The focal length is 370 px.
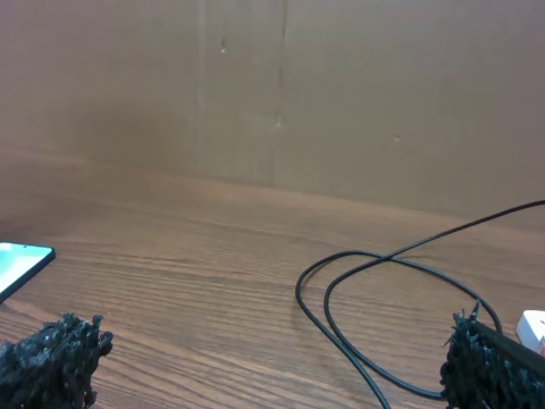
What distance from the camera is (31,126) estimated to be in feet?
2.455

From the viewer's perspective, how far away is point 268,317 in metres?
0.362

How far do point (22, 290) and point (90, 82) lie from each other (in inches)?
17.35

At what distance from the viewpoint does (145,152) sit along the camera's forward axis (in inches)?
27.57

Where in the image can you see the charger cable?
(387,258)

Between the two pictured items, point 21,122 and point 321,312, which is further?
point 21,122

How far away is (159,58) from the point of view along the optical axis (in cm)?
62.7

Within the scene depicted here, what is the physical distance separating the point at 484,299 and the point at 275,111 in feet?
1.316

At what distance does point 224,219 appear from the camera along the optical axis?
53.7 cm

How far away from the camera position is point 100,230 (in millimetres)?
493

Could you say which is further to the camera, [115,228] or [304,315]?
[115,228]

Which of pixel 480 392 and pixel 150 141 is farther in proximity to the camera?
pixel 150 141

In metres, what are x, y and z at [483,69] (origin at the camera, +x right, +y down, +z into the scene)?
(0.295, -0.188, 0.507)

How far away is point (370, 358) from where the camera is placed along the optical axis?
12.74 inches

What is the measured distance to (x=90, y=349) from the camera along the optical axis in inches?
3.62

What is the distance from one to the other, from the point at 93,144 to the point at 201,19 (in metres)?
0.329

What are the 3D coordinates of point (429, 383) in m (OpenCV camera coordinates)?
(0.130, 0.148, 0.302)

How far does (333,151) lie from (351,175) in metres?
0.050
